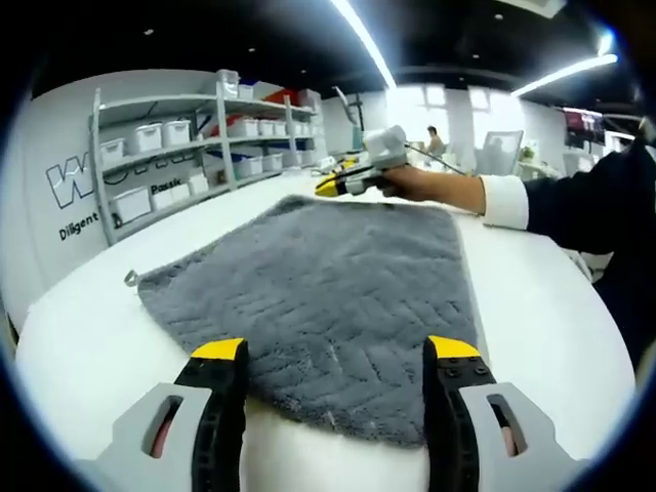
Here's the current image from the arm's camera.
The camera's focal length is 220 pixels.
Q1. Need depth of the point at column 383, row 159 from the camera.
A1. 35.3 cm or so.

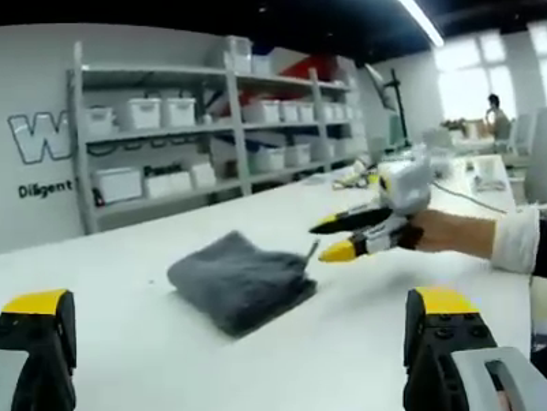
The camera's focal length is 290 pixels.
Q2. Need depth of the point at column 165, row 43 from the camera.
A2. 281.1 cm or so.

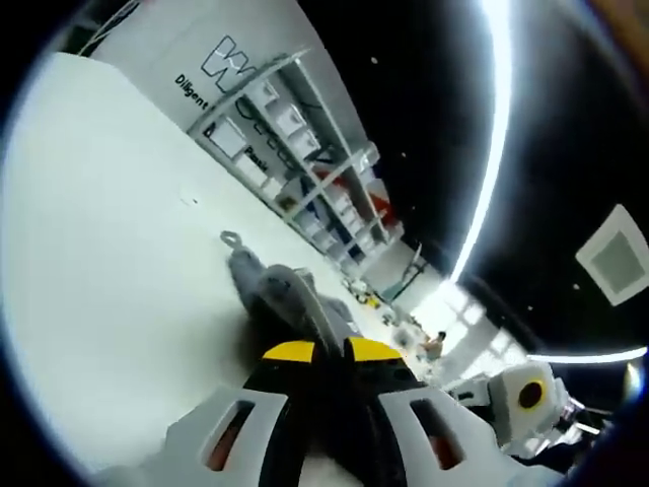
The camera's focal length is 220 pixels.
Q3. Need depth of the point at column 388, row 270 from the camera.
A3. 606.6 cm or so.

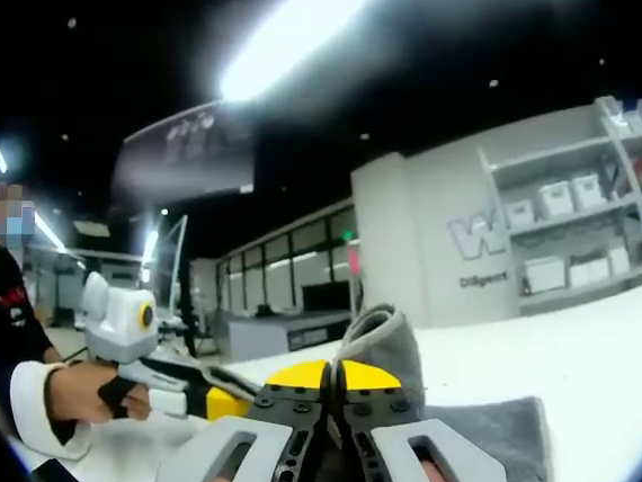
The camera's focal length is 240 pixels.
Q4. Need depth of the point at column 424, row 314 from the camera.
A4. 231.1 cm or so.

